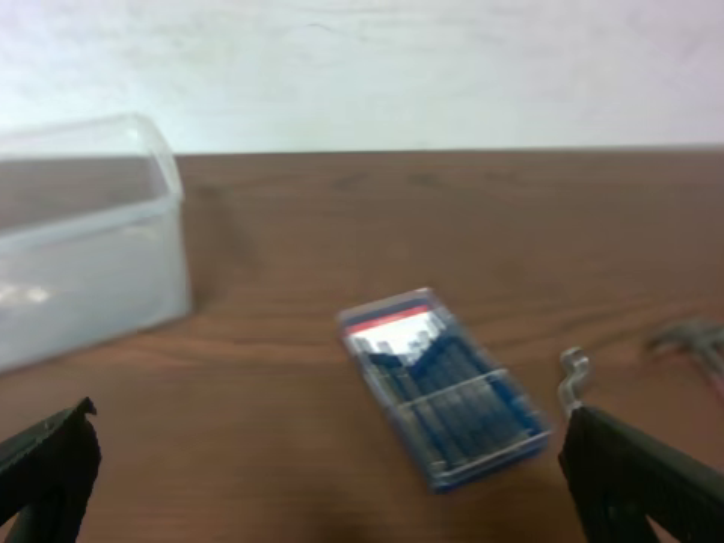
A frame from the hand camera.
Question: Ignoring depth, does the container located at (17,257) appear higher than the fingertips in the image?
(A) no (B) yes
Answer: B

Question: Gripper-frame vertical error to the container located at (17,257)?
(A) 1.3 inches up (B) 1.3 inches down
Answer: B

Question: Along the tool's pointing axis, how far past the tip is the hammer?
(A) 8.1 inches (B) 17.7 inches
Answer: A

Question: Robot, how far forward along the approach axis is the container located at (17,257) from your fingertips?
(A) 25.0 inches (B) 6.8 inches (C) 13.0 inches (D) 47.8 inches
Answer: B

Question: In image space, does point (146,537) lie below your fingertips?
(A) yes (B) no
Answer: A

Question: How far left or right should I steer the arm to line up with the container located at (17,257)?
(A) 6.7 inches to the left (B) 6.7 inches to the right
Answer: A

